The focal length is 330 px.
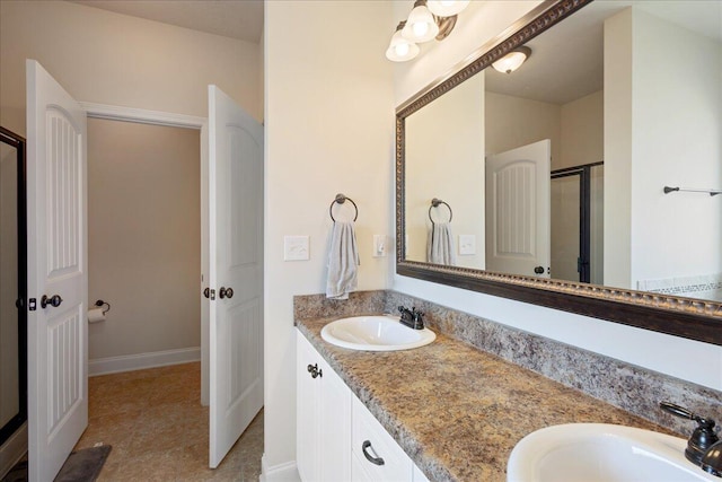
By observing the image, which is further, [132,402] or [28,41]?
[132,402]

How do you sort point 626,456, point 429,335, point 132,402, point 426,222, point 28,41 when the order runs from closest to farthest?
1. point 626,456
2. point 429,335
3. point 426,222
4. point 28,41
5. point 132,402

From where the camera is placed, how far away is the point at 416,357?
111cm

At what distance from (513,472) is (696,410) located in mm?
433

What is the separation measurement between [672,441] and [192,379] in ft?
10.1

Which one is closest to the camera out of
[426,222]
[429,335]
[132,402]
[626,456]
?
[626,456]

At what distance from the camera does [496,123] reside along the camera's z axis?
1.19m

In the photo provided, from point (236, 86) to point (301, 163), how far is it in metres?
1.37

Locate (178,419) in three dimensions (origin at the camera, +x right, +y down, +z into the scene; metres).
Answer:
(-1.22, 1.19, 2.24)

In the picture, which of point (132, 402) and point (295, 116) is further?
point (132, 402)

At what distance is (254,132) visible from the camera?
84.0 inches

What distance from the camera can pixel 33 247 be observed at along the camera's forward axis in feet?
4.89

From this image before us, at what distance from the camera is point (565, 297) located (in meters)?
0.90

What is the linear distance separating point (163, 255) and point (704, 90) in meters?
3.57

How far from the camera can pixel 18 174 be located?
6.29 ft

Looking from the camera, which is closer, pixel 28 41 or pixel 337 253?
pixel 337 253

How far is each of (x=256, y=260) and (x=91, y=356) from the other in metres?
1.96

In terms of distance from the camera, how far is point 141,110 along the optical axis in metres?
2.24

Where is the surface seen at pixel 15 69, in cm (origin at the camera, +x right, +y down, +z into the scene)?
(-207, -103, 200)

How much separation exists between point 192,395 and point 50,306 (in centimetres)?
132

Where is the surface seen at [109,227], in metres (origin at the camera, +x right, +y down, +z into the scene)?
(-2.21, -0.12, 2.94)

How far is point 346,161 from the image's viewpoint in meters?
1.71

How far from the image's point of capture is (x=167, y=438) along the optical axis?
203 cm
